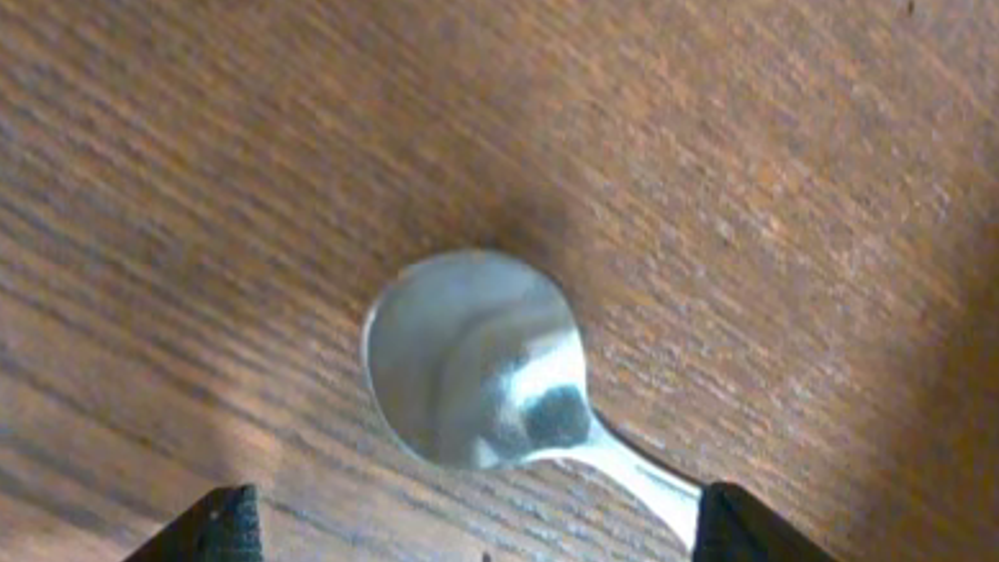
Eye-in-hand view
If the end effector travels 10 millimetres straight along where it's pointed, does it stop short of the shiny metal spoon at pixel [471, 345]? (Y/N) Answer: Y.
